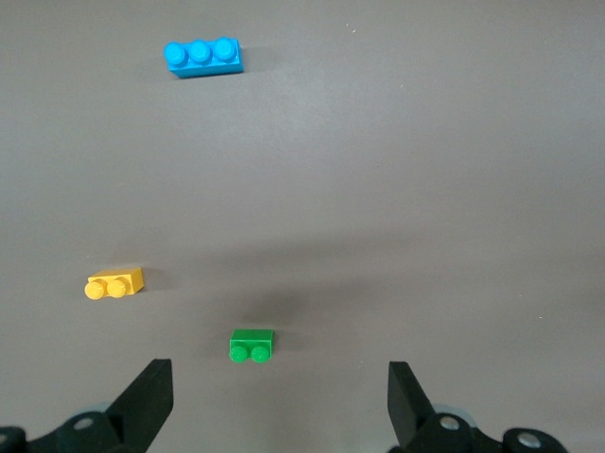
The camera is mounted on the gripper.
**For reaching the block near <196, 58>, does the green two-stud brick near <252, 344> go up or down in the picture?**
up

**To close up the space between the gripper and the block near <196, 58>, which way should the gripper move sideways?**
left

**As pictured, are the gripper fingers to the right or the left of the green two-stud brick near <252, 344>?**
right

